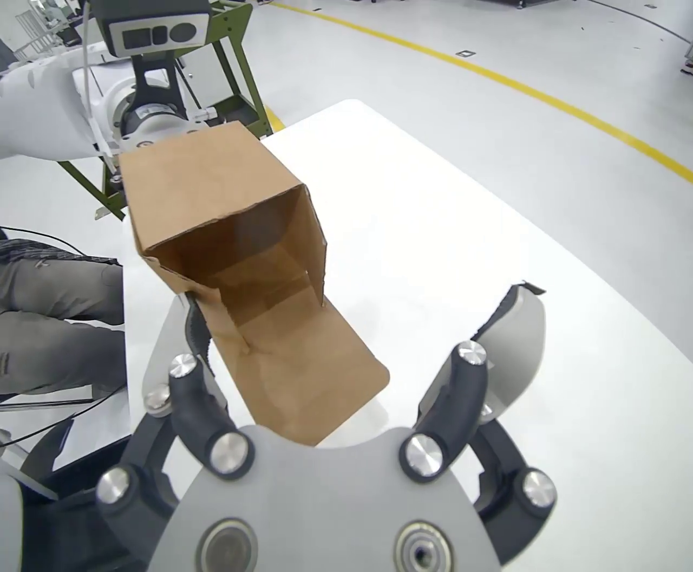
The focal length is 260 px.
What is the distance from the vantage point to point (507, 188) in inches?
44.97

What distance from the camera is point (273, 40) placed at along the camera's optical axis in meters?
2.700

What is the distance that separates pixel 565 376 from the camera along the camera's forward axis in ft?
0.816

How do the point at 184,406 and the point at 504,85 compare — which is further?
the point at 504,85

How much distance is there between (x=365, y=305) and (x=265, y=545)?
298 mm

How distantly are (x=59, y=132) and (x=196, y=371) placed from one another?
36.9 cm

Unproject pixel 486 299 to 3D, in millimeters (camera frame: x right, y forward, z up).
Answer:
(188, 308, -32)

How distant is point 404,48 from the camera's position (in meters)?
2.032

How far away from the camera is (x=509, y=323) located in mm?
79

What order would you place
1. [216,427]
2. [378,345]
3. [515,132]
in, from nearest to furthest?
1. [216,427]
2. [378,345]
3. [515,132]

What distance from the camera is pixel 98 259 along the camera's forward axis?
26.52 inches

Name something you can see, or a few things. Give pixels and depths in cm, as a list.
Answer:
- carton [215,206]: 12.5 cm

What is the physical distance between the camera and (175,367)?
8.1 cm

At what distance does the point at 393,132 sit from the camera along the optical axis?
0.501 metres

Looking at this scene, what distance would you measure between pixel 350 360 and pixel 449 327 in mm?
185

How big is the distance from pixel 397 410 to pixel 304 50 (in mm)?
3134

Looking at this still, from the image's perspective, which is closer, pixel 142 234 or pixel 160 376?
pixel 160 376

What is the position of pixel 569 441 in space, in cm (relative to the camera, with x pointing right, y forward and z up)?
(22.8, 22.0, -16.1)
